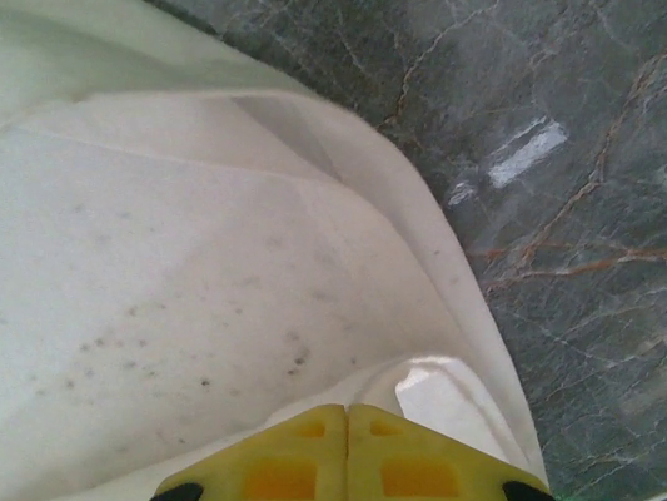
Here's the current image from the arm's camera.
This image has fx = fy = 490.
d_depth(pixel x=119, y=477, pixel x=477, y=469)	13.5 cm
pixel x=625, y=388 depth	16.7 cm
nearer to lens (pixel x=217, y=423 / pixel x=239, y=138)	pixel x=239, y=138
